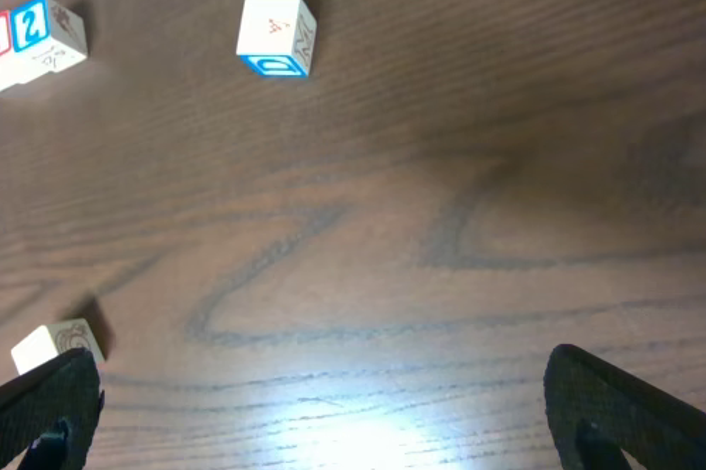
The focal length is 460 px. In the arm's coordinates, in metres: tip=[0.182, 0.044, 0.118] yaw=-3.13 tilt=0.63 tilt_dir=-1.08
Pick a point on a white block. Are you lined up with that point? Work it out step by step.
White block: pixel (278, 34)
Where the gripper would land, going straight down: (404, 320)
Offset right in the image ≈ -0.054 m
Offset up in the image ≈ 0.137 m
Image right, in the arm's axes = (cos(yaw), sin(yaw)) = (cos(-3.13), sin(-3.13)) = (-1.000, -0.012)
Image up, in the arm's axes = (-sin(yaw), cos(yaw)) = (0.012, -1.000)
Move = offset right * image right + offset up * image up = -0.054 * (-1.000, -0.012) + 0.137 * (0.012, -1.000) = (0.056, -0.136) m
Goal = tip + move = (0.182, 0.044) + (0.056, -0.136) = (0.238, -0.092) m
Length of the move = sqrt(0.056^2 + (-0.136)^2) = 0.147 m
Lined up (within 0.02 m)? 0.147 >= 0.02, so no
